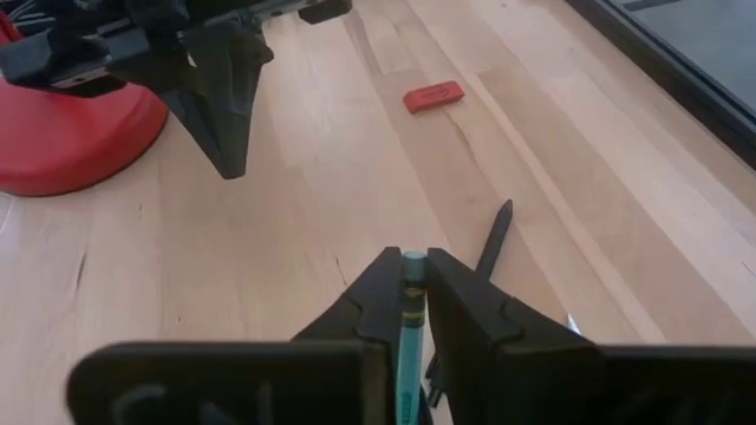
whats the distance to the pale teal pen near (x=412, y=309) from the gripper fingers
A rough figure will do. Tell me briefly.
Around 1 cm, I'd say.
